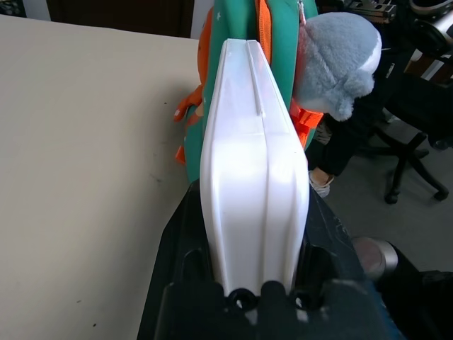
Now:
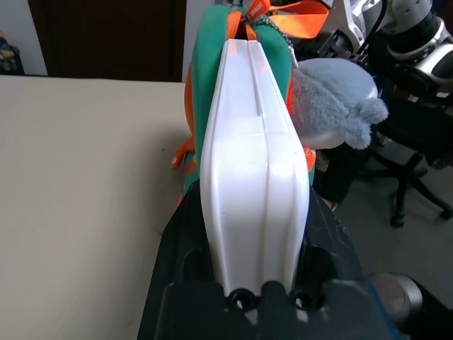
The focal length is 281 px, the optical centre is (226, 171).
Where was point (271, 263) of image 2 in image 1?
moved
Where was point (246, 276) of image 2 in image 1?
moved
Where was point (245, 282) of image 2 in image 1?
moved
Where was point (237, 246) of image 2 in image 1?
moved
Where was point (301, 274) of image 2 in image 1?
on the gripper
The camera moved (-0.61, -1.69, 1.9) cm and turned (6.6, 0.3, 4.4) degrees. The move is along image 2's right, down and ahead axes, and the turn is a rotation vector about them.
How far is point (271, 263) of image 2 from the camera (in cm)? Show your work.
Same point in image 1: it moved, so can't triangulate
Depth ≈ 7.8 cm
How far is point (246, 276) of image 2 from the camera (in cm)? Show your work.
Same point in image 1: it moved, so can't triangulate
Depth ≈ 7.9 cm
